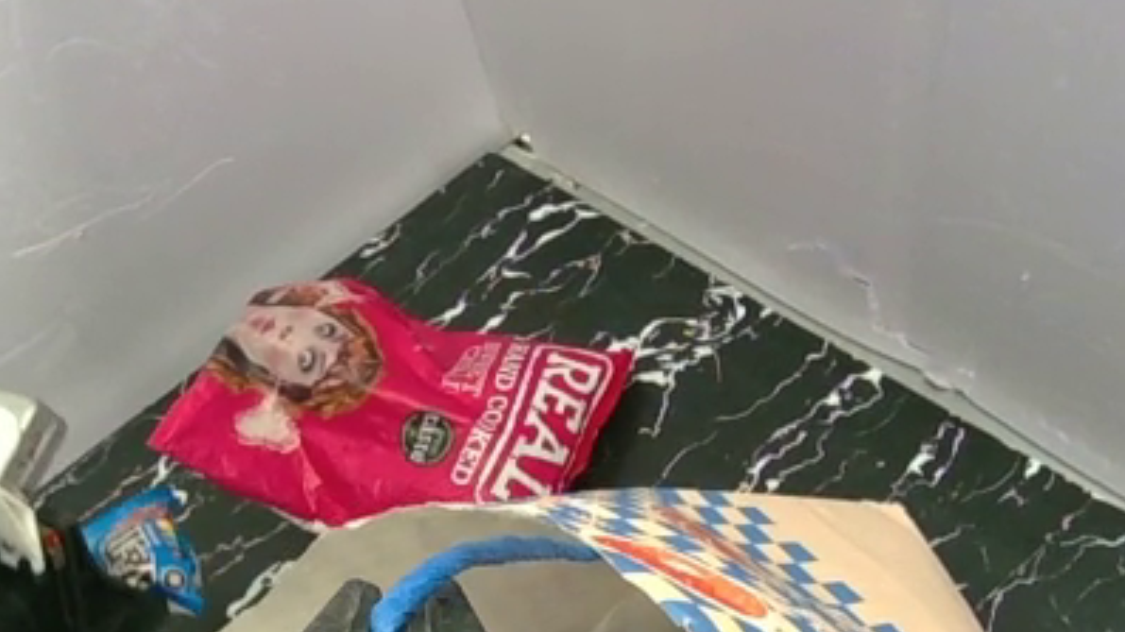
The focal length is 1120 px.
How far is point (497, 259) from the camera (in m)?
0.81
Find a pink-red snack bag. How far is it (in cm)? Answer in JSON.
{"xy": [332, 406], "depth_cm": 64.4}
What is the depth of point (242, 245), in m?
0.83
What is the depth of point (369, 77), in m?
0.82
